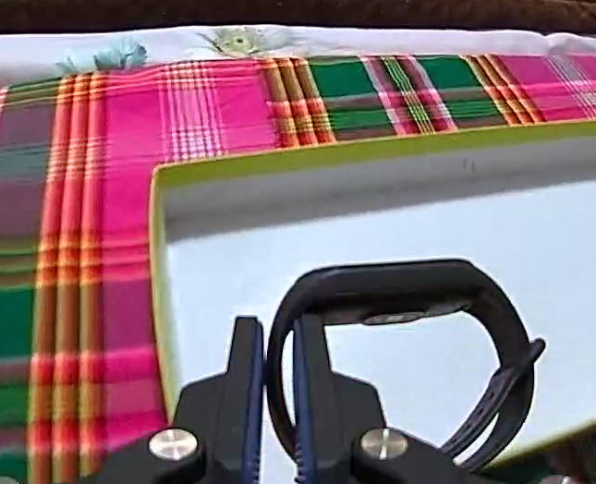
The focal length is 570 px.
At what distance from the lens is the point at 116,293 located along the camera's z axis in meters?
0.236

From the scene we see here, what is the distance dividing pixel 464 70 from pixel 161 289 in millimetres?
262

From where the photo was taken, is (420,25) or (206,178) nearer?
(206,178)

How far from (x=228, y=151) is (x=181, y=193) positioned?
0.054 metres

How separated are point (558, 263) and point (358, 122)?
13.7 centimetres

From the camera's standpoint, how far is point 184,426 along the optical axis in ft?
0.297

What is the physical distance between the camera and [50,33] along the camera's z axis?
0.438 meters

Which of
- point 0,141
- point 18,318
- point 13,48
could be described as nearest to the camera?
point 18,318

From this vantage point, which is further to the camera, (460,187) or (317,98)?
(317,98)

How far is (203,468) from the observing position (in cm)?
8.1

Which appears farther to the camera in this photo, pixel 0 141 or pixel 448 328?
pixel 0 141

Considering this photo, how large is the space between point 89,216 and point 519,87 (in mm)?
287

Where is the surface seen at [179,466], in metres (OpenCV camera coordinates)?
(-0.017, 0.033, 0.078)

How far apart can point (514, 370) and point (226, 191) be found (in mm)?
165

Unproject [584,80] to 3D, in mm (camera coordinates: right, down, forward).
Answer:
(215, -115, 373)

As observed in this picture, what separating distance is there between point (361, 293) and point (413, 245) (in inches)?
5.66

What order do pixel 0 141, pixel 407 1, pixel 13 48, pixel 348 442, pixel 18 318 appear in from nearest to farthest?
pixel 348 442 < pixel 18 318 < pixel 0 141 < pixel 13 48 < pixel 407 1

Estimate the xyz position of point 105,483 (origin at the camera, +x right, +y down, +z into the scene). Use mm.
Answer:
(-27, 35, 73)

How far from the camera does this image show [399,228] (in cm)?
27.1

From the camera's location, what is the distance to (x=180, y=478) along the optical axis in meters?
0.078

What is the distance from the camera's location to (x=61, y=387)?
0.205m

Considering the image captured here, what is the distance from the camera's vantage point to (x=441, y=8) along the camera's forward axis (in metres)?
0.482

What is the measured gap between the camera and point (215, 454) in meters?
0.084
